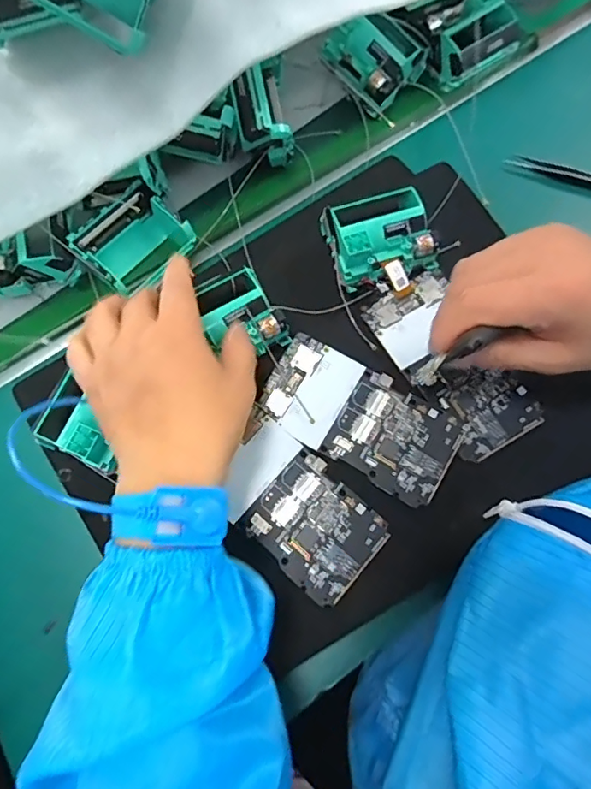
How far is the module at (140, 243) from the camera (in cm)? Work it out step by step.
Opposite edges: (89, 268), (170, 210)
Physical size ≈ 7.1 cm
Size in the image = sqrt((170 - 89)^2 + (268 - 210)^2) = 100 px
Focal length ≈ 520 px
Distance from the camera = focal length * physical size / size in the image = 520 * 7.1 / 100 = 36.9 cm
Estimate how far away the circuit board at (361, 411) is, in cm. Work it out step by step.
Opposite edges: (273, 370), (447, 470)
Physical size ≈ 13.3 cm
Size in the image = sqrt((447 - 273)^2 + (470 - 370)^2) = 201 px
Distance from the camera = focal length * physical size / size in the image = 520 * 13.3 / 201 = 34.4 cm
